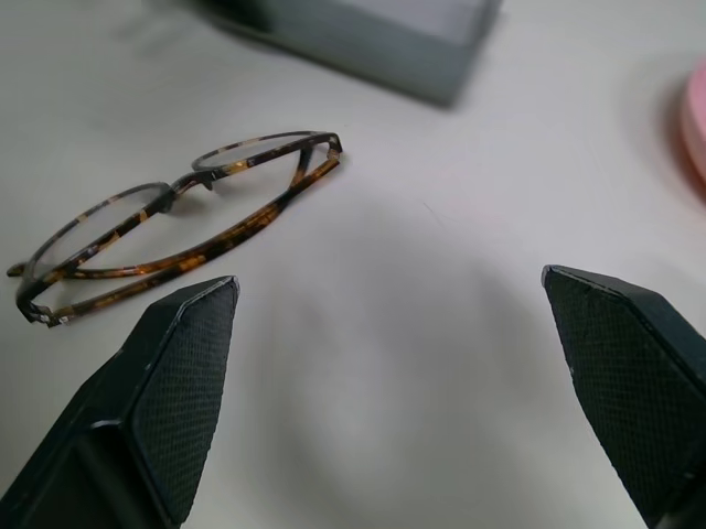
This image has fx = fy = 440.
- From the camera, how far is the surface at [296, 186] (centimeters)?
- 18.6 centimeters
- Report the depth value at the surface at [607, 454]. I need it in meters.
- 0.076 meters
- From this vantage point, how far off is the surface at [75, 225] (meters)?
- 0.168 meters
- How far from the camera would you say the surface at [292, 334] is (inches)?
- 5.9 inches
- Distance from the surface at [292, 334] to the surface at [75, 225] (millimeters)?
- 97 millimeters
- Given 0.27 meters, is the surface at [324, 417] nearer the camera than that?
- Yes
